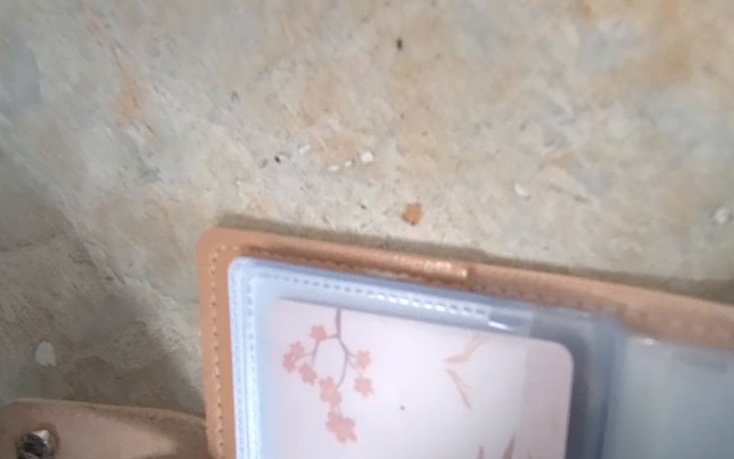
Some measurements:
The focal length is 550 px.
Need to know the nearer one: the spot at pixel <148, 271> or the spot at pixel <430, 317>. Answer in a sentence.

The spot at pixel <430, 317> is the nearer one.

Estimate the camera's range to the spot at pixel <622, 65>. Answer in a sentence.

The depth is 7.6 centimetres.

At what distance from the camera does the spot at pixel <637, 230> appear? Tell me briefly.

About 7.6 centimetres.

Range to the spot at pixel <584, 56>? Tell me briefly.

Approximately 7.9 centimetres.

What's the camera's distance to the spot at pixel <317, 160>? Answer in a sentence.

The depth is 10.4 centimetres.

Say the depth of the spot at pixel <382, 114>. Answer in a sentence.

I'd say 9.7 centimetres.

